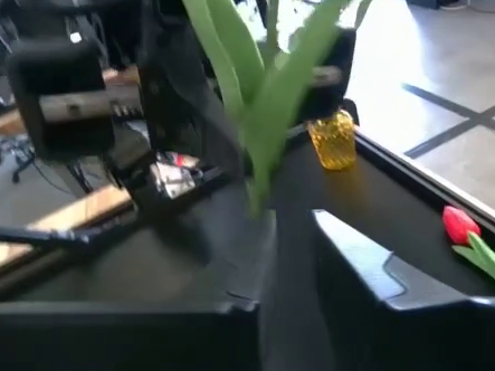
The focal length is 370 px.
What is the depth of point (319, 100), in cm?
23.4
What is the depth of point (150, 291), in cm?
52.6
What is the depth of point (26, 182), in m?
2.778
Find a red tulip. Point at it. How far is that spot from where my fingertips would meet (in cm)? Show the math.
Where the fingertips would meet: pixel (300, 228), depth ≈ 10.9 cm
Red tulip: pixel (459, 226), depth ≈ 42.3 cm
Ahead = object depth − fingertip depth = 42.3 − 10.9 = 31.4 cm
Right of the fingertips ≈ 21.8 cm
Down from the fingertips ≈ 5.2 cm
Straight-line distance = √(ahead² + right² + down²) = √(31.4² + 21.8² + 5.2²) = 38.6 cm
